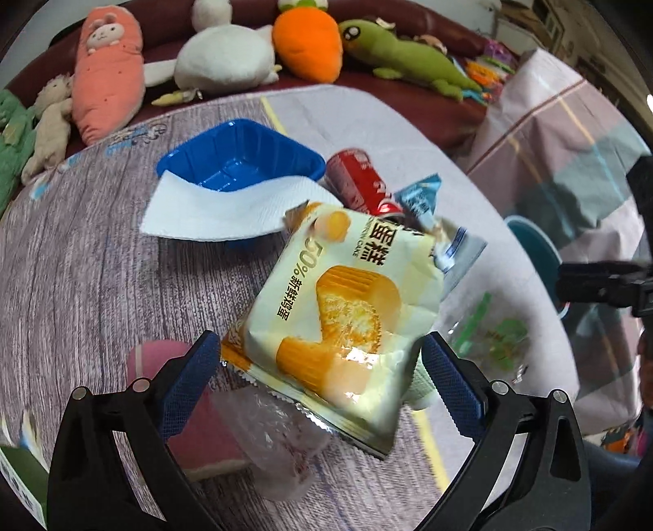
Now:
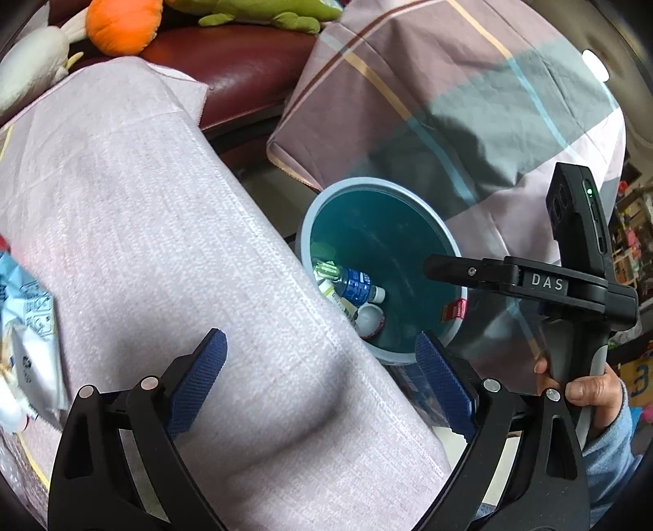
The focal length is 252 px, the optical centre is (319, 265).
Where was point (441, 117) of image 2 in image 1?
[558, 183]
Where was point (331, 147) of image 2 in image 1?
[494, 195]
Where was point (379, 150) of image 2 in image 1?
[521, 201]
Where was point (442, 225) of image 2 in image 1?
[556, 253]
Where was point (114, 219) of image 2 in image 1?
[446, 198]
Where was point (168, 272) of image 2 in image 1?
[481, 230]
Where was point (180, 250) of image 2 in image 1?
[482, 223]
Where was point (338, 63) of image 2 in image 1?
[504, 142]
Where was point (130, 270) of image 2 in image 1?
[465, 224]
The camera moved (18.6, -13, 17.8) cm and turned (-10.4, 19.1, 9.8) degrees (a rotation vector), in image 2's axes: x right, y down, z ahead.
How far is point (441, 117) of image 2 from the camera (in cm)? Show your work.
In image 1: (558, 183)
Lens distortion: too large to triangulate
Depth ≈ 25.4 cm
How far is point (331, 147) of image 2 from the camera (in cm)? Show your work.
In image 1: (494, 195)
Lens distortion: too large to triangulate
Depth ≈ 36.1 cm
